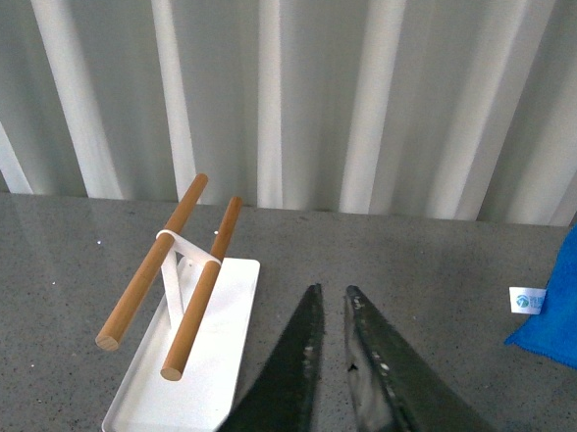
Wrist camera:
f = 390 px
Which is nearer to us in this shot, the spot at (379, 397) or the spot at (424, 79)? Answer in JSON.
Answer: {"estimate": "spot at (379, 397)"}
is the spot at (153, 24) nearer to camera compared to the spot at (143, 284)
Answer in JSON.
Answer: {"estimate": false}
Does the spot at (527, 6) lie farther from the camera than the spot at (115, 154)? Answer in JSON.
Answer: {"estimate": false}
